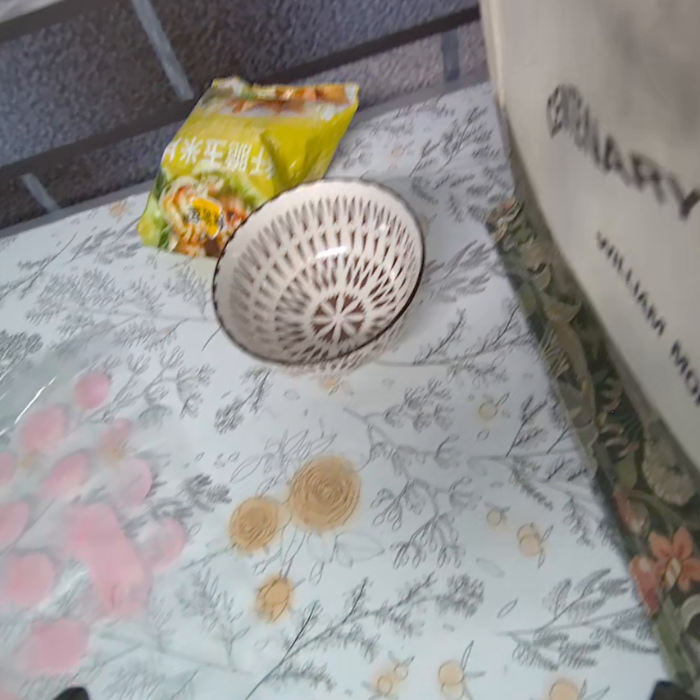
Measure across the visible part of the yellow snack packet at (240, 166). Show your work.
True size ≈ 13.5 cm
Edges: (179, 253), (298, 86)
Size in pixels = √((298 − 179)² + (253 − 86)²) = 205 px
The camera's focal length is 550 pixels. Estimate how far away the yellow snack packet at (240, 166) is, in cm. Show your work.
Distance = focal length × true size ÷ size in pixels = 550 × 13.5 ÷ 205 = 36.2 cm
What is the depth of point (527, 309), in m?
0.316
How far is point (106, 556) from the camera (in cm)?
30.8
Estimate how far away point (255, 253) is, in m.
0.323
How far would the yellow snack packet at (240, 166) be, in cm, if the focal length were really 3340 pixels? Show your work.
Distance = focal length × true size ÷ size in pixels = 3340 × 13.5 ÷ 205 = 220.0 cm
